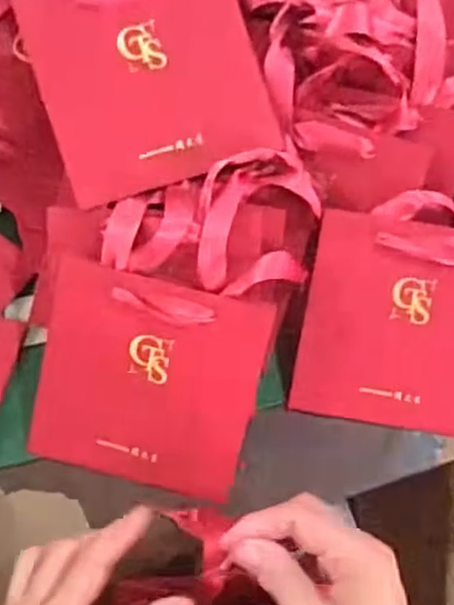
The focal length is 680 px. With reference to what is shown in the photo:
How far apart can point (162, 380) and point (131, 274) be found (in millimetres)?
72

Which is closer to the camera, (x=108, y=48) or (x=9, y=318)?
(x=108, y=48)

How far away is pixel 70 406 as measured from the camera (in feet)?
1.47

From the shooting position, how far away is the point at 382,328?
1.527ft

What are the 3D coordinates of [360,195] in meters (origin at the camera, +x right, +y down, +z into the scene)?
(0.092, -0.072, 0.477)

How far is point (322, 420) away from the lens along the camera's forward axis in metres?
0.48

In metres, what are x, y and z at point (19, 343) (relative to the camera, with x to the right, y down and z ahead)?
(-0.151, 0.031, 0.492)

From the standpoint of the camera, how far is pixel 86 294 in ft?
1.42

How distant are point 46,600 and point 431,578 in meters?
0.49

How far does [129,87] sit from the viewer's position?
0.45 meters

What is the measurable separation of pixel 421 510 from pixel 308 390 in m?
0.33

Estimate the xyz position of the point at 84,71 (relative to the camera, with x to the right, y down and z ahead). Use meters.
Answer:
(-0.090, -0.145, 0.440)

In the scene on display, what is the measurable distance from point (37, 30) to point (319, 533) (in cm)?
34.6

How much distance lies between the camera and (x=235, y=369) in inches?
17.13

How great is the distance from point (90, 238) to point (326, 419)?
20.2 centimetres

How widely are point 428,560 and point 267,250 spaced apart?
43.8 cm

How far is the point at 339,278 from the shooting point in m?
0.46

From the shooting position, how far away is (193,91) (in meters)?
0.45

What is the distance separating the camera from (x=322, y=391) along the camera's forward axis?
469mm
